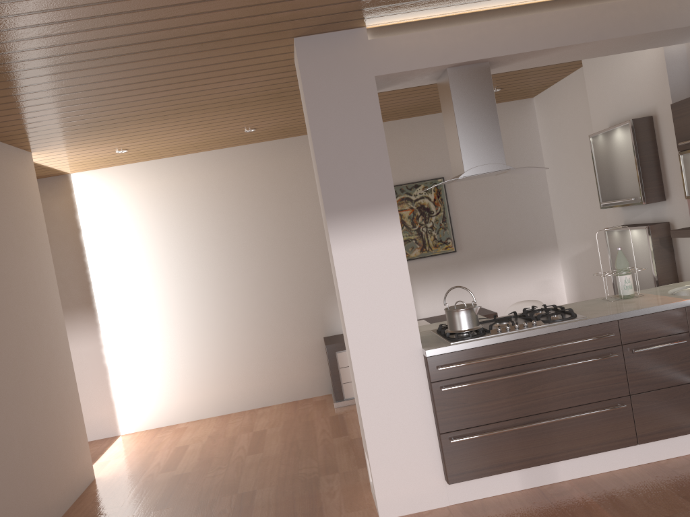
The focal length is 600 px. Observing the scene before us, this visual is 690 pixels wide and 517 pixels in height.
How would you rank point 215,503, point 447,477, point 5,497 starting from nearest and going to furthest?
point 447,477 → point 5,497 → point 215,503

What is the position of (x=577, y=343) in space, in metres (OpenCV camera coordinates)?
(1.28, 0.47, 3.28)

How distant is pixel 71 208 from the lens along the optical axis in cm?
601

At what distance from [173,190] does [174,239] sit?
0.50 meters

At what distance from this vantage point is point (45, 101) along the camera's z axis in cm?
358

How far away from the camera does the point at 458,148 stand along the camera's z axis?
343 cm

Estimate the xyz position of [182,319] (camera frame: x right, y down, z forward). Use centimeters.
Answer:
(-166, 62, 612)

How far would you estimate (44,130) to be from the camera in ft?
13.8

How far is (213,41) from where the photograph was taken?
308 cm

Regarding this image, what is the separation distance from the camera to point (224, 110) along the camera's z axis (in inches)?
179

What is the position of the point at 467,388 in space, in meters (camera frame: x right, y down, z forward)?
(0.67, 0.71, 3.27)

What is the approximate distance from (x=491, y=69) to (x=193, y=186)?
351cm

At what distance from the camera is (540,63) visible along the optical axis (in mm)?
3671

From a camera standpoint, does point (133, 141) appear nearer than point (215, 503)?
No

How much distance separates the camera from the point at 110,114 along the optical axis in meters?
4.11

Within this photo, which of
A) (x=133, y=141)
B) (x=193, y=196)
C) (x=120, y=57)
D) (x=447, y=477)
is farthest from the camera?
(x=193, y=196)

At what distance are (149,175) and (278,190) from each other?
4.28 ft

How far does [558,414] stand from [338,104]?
2101 mm

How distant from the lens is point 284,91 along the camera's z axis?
14.1 ft

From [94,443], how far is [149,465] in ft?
4.34

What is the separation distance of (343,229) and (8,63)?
184 cm

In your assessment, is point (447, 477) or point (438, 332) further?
point (438, 332)

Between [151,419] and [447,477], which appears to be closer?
[447,477]
